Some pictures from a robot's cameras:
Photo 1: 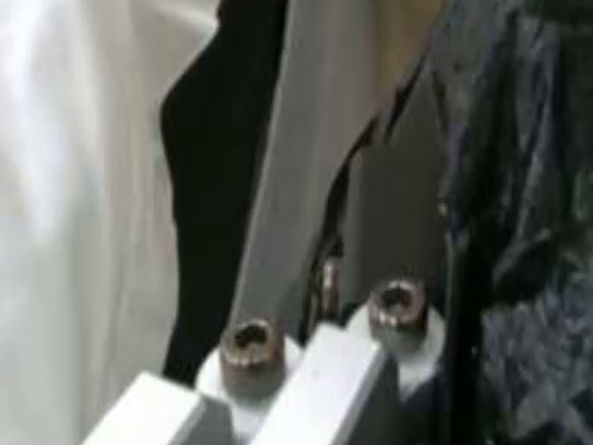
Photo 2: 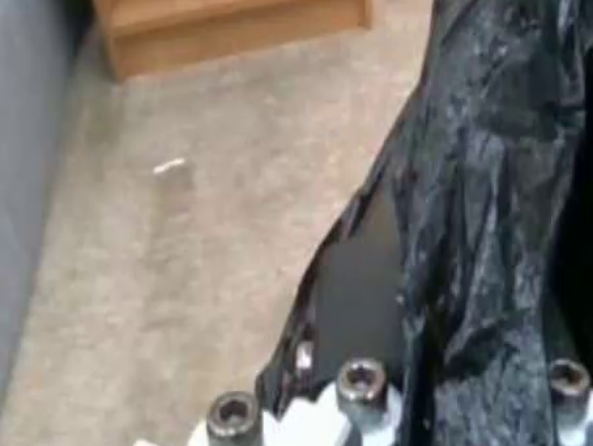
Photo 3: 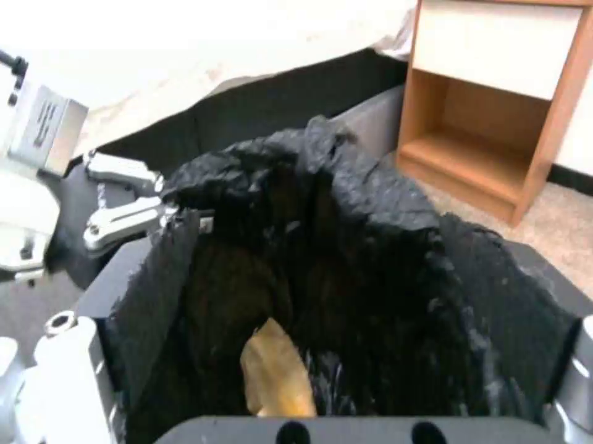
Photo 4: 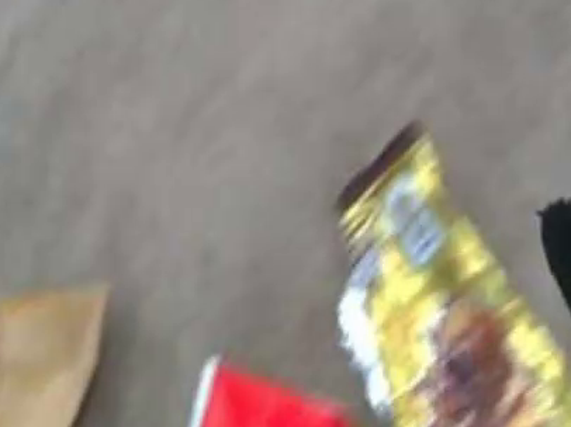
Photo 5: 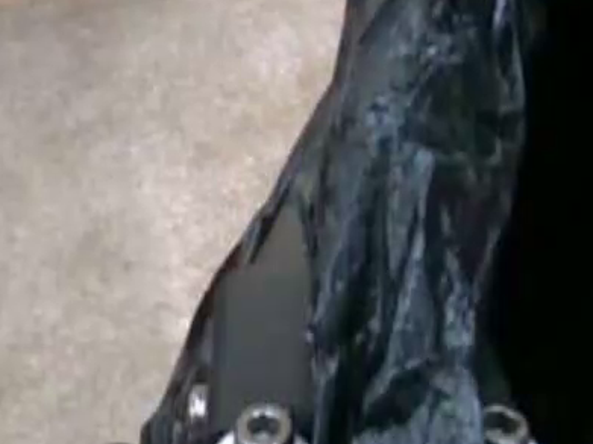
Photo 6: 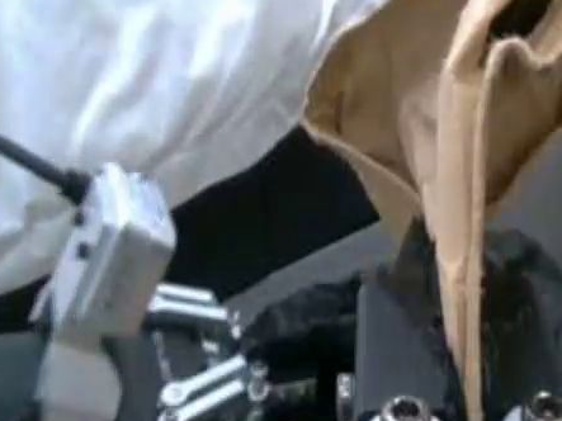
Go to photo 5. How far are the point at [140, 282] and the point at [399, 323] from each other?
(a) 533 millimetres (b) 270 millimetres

a

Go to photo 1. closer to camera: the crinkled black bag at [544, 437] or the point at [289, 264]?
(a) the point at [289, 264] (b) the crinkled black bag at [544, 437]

b

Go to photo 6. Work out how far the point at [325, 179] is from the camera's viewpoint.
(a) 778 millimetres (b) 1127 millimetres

a

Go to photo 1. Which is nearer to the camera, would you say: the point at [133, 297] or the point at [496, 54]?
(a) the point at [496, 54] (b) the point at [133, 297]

a

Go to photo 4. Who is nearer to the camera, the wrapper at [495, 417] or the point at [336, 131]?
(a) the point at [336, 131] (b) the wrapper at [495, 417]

b

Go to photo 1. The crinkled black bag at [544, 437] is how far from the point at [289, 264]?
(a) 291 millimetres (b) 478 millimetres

b

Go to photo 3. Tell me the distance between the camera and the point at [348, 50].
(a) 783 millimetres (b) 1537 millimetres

a

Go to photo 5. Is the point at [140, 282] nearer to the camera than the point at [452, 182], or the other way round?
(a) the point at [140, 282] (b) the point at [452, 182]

b

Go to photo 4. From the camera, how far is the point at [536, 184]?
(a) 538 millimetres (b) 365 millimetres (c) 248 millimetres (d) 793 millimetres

b

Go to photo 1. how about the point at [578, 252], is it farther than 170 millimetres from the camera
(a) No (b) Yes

a

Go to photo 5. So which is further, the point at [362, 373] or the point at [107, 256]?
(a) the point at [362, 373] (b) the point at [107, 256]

b

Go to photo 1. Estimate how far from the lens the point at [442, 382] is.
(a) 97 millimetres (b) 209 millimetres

a

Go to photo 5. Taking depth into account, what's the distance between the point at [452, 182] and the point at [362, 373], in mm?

25 millimetres

